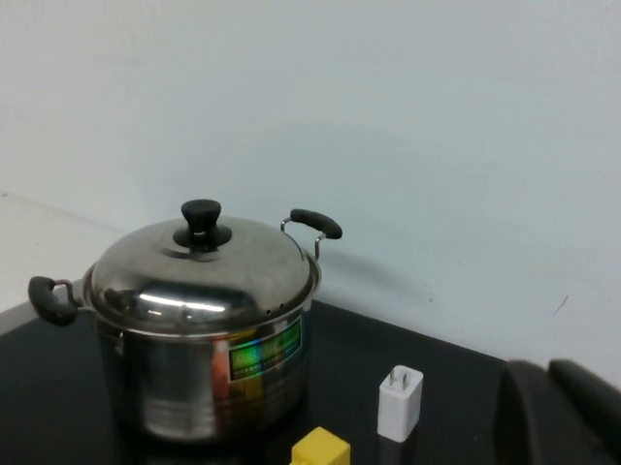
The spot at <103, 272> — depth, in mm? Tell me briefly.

Estimated at 530mm.

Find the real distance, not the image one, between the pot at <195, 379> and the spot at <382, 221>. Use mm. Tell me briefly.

Somewhere around 329mm.

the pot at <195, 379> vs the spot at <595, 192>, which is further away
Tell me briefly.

Farther: the spot at <595, 192>

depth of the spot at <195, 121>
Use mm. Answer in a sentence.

That's 846mm.

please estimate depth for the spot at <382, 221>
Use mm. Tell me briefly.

Maybe 736mm.

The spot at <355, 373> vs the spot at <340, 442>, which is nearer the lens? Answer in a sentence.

The spot at <340, 442> is nearer.

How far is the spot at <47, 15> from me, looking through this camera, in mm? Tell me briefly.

Somewhere near 932mm.

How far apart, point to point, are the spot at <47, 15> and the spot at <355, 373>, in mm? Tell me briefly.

Somewhere around 738mm.

